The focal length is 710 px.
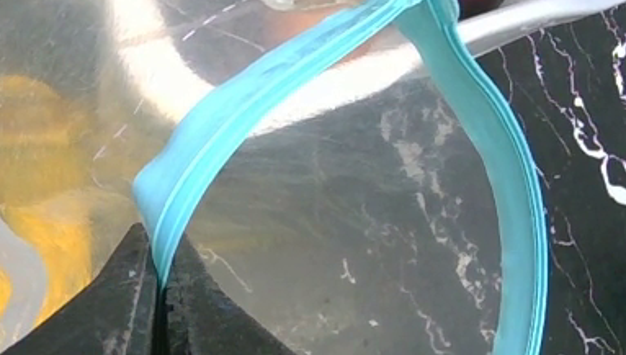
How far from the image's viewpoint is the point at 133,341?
0.087 m

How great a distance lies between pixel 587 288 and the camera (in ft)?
1.686

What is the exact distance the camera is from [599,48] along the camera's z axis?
544 mm

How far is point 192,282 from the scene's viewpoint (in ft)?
0.355

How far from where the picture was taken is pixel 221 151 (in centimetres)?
11.6

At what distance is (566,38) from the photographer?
533mm

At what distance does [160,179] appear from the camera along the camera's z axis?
112mm
